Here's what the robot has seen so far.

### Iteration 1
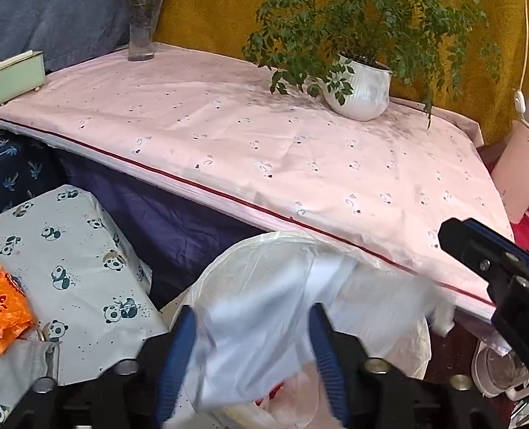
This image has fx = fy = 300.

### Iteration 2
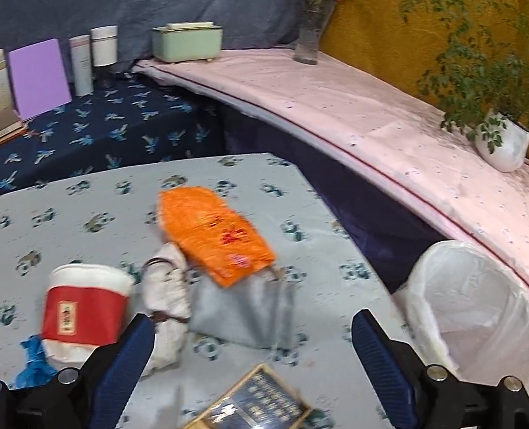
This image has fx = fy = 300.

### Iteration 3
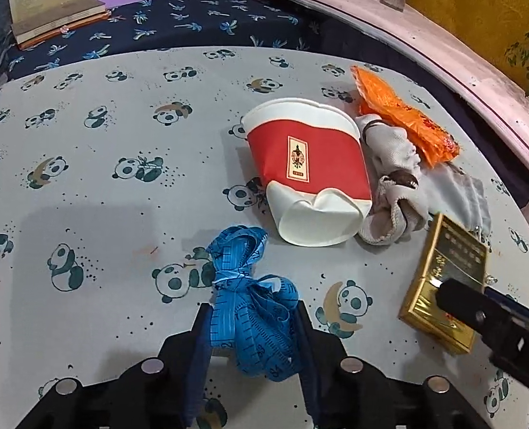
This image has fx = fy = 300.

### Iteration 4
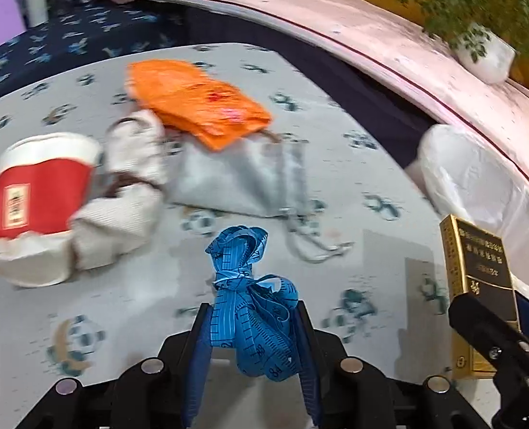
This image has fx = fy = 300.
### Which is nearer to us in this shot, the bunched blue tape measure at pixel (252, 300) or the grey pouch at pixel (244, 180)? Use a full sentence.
Comparing how far the bunched blue tape measure at pixel (252, 300) and the grey pouch at pixel (244, 180) are from the camera, the nearer is the bunched blue tape measure.

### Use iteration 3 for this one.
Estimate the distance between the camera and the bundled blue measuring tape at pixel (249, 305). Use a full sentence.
Along the camera's viewing axis, the bundled blue measuring tape at pixel (249, 305) is 110 millimeters out.

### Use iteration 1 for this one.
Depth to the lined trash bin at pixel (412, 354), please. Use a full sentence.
From the look of it, the lined trash bin at pixel (412, 354) is 260 millimeters from the camera.

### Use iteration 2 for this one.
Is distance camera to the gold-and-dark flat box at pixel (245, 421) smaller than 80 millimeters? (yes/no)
no

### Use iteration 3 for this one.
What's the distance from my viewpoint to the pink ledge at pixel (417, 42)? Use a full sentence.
The estimated depth of the pink ledge at pixel (417, 42) from the camera is 435 millimeters.

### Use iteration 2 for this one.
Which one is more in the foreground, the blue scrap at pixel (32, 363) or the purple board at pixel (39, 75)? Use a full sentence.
Comparing how far the blue scrap at pixel (32, 363) and the purple board at pixel (39, 75) are from the camera, the nearer is the blue scrap.

